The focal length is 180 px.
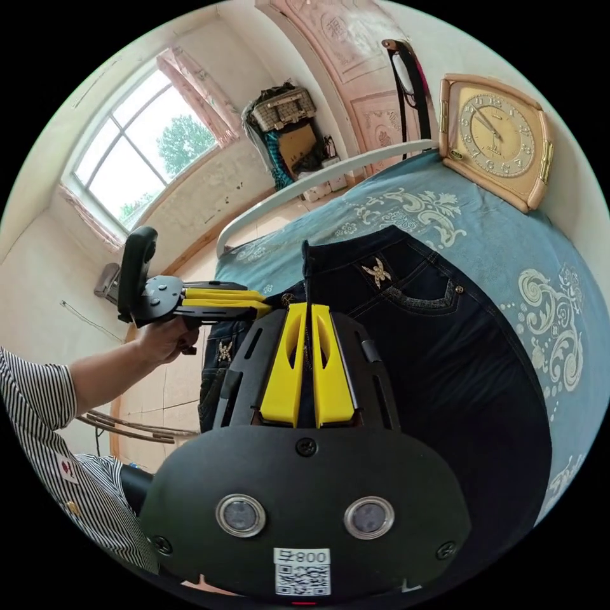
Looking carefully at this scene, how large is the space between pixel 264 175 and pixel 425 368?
8.212 feet

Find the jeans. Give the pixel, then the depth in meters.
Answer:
(444, 355), 0.173 meters

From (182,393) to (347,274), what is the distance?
1.384 metres

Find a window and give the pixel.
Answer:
[139,153]

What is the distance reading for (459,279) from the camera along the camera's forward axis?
0.199 meters

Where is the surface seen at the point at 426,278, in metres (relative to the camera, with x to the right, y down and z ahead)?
(0.174, -0.047, 0.225)

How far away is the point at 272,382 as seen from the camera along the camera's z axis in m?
0.069

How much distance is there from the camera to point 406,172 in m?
0.375

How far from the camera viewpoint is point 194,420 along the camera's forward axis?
86.2 centimetres

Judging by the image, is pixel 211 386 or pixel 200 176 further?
pixel 200 176

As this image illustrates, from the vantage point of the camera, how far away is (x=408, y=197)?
33.5 centimetres

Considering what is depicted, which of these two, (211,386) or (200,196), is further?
(200,196)

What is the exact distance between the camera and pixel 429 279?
0.223 meters

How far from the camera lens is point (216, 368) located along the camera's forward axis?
0.274 metres

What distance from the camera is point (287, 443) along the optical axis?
45 mm

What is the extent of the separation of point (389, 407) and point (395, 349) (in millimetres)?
161

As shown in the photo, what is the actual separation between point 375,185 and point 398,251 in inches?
11.22

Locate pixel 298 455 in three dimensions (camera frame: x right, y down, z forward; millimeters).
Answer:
(-3, 42, 42)

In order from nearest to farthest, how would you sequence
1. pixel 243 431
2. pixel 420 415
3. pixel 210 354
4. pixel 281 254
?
pixel 243 431 < pixel 420 415 < pixel 210 354 < pixel 281 254
